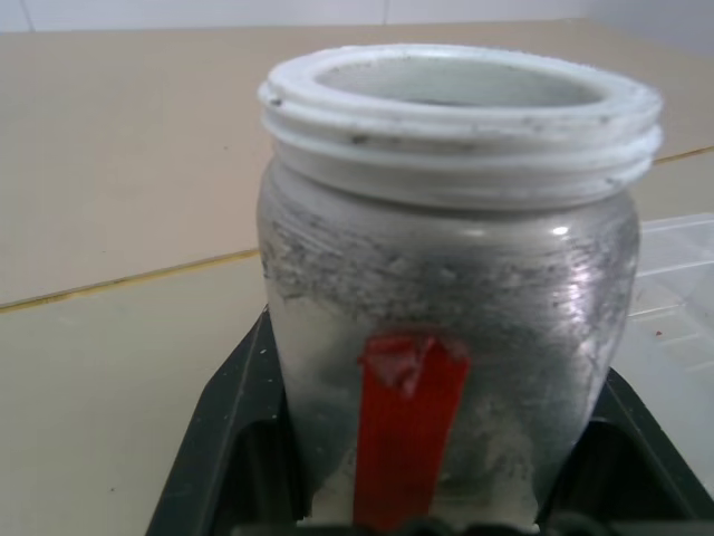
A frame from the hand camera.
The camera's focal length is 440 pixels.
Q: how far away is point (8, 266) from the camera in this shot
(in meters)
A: about 0.158 m
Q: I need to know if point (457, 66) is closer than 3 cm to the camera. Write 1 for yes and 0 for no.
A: 0
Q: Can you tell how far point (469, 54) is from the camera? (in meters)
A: about 0.068 m
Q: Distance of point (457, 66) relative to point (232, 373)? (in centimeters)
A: about 5.8 cm
